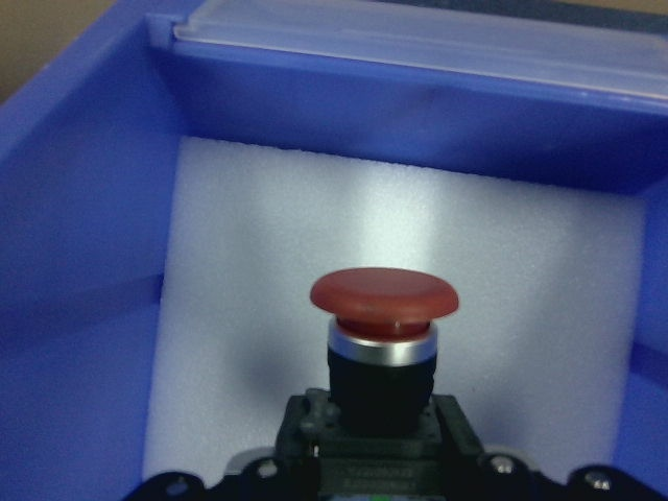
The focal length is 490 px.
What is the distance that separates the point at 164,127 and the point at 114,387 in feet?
0.28

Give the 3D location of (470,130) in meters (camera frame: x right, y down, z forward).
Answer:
(0.044, -0.039, 0.158)

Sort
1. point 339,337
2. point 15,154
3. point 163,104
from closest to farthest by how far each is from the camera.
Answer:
1. point 15,154
2. point 339,337
3. point 163,104

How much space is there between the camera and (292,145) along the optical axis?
0.18 metres

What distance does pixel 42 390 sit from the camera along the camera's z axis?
0.392 feet

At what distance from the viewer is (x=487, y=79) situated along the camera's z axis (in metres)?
0.14

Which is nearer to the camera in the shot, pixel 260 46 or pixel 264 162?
pixel 260 46

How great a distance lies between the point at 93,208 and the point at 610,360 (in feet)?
0.58

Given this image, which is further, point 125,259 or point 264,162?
point 264,162

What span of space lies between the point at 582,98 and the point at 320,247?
0.318 ft

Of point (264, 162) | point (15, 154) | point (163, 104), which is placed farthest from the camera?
point (264, 162)

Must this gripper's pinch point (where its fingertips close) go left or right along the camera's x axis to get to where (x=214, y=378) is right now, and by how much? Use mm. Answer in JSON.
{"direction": "left", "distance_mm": 58}

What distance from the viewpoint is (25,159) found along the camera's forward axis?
0.10m

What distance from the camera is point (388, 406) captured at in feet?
0.43

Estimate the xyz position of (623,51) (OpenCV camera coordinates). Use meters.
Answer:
(0.089, -0.062, 0.150)

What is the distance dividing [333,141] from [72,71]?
3.30 inches

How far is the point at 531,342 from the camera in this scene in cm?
17.8

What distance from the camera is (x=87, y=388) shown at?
139 millimetres

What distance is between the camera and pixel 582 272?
17.6cm

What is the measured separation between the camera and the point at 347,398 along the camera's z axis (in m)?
0.13

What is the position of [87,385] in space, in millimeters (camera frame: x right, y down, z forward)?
(-71, 39, 139)

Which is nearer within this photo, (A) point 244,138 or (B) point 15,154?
(B) point 15,154

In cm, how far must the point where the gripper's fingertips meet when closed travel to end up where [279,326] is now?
4.9

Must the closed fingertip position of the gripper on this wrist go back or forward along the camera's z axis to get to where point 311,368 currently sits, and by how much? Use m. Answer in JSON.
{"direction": "forward", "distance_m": 0.022}

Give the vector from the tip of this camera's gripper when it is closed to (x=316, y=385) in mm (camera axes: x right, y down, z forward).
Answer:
(-19, -7, 22)

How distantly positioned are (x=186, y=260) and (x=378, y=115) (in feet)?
0.29

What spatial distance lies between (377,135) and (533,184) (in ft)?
0.20
